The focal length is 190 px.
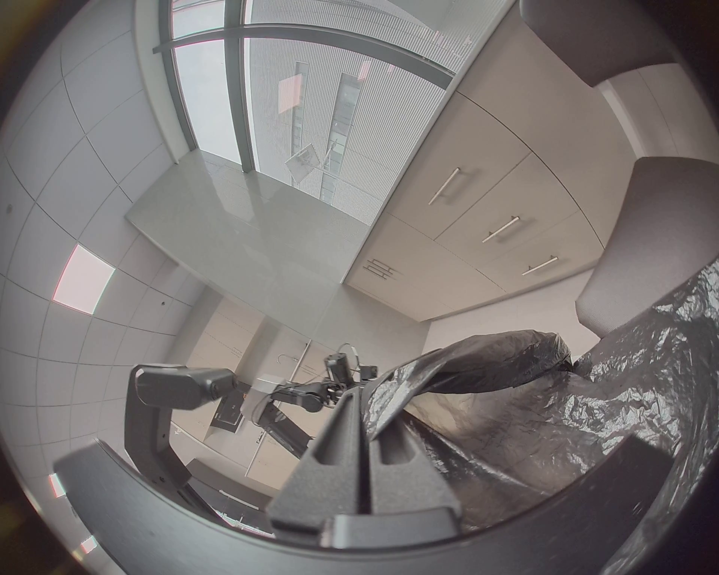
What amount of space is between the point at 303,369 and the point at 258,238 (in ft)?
6.146

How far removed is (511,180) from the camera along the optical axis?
37.7cm

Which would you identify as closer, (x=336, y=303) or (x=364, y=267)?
(x=364, y=267)

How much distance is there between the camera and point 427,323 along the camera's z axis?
1.455m

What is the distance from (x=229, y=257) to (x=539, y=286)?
70.89 inches

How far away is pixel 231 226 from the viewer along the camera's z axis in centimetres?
124.4

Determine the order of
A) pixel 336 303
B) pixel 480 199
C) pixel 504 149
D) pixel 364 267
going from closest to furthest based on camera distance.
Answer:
pixel 504 149 < pixel 480 199 < pixel 364 267 < pixel 336 303

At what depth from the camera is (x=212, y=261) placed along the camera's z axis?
114.1cm

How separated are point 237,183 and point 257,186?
18.3cm

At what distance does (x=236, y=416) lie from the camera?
84.58 inches

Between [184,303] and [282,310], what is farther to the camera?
[184,303]

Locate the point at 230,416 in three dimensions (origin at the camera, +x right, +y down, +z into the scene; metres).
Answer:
(-1.823, 1.813, 2.116)

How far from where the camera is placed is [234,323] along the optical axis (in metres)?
2.408

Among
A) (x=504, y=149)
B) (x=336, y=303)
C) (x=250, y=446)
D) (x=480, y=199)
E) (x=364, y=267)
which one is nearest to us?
(x=504, y=149)

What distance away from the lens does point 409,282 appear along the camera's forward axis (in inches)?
40.94

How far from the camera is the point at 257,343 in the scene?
2.556 metres

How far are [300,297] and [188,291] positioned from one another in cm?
223.1

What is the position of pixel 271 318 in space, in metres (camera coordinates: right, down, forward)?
(-0.562, 0.191, 1.163)

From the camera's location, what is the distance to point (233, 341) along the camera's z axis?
233.6 cm

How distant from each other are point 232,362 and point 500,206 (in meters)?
3.054

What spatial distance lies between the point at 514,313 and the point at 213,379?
109.9cm

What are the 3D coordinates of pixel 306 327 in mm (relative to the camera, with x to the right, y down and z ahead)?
(-342, 254, 1215)

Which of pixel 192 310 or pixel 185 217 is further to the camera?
pixel 192 310
